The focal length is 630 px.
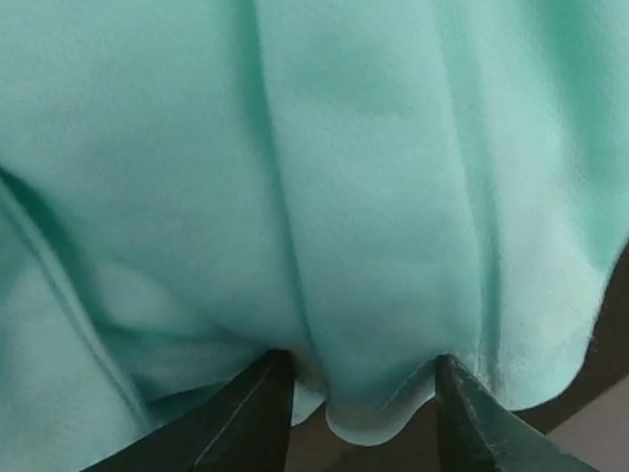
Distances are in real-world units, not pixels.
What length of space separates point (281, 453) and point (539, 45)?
95 millimetres

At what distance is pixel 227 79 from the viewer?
11.2 centimetres

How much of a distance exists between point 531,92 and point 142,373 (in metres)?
0.10

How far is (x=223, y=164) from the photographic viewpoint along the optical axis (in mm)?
117

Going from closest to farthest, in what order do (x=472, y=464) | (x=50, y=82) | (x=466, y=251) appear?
(x=472, y=464) → (x=50, y=82) → (x=466, y=251)

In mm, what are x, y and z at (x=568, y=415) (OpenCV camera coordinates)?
(84, 59, 195)

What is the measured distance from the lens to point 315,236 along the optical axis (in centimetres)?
12.0

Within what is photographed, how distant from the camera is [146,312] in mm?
128

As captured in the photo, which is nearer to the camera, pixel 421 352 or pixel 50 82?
pixel 50 82

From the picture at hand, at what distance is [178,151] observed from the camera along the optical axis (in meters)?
0.11

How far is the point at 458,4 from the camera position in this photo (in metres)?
0.11

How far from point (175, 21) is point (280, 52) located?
1.7cm

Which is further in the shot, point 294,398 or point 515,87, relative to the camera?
point 294,398

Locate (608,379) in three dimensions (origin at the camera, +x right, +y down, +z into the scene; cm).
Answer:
(9.7, 4.7, 19.4)

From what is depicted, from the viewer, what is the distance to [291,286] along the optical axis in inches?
5.07

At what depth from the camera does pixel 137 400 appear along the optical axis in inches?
5.37

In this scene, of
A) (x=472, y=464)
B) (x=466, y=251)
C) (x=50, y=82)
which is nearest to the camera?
(x=472, y=464)

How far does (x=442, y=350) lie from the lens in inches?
5.36

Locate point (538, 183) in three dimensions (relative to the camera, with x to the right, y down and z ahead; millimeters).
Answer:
(46, -11, 125)

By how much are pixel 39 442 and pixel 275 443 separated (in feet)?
0.17

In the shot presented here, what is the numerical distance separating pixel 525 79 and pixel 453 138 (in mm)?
19
